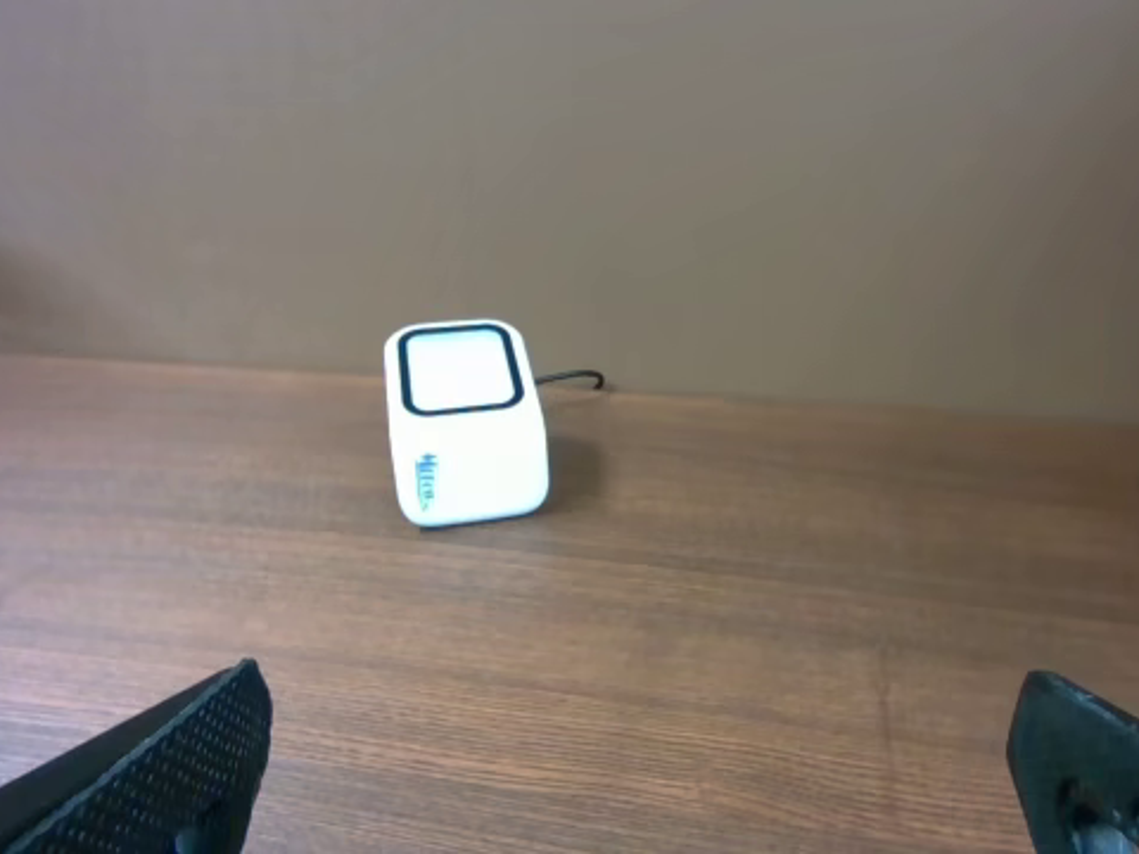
Question: Width across the white scanner, please. Report lengths in m.
Answer: 0.088

